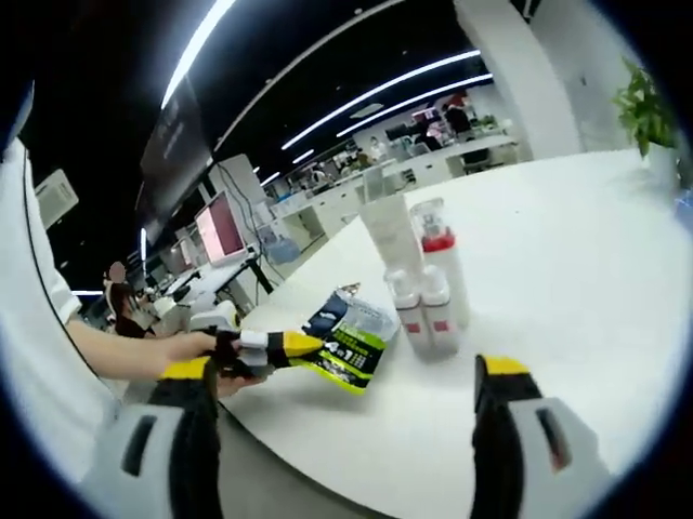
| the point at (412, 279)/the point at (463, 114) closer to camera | point at (412, 279) |
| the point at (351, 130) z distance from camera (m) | 5.09 |
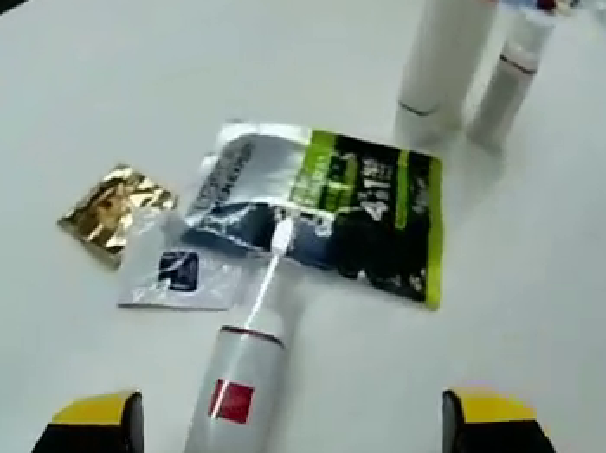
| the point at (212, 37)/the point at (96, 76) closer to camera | point at (96, 76) |
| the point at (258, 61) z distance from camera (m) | 0.32 |
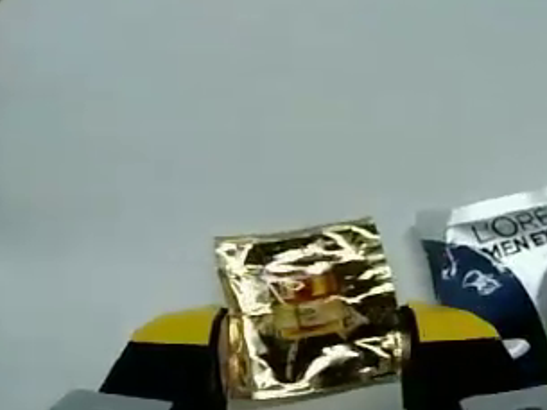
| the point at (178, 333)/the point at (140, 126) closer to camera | point at (178, 333) |
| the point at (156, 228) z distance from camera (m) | 0.16 |
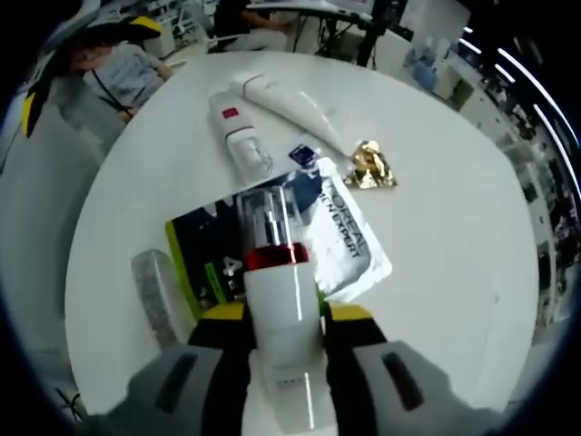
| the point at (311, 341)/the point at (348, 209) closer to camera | point at (311, 341) |
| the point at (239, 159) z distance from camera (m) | 0.15 |
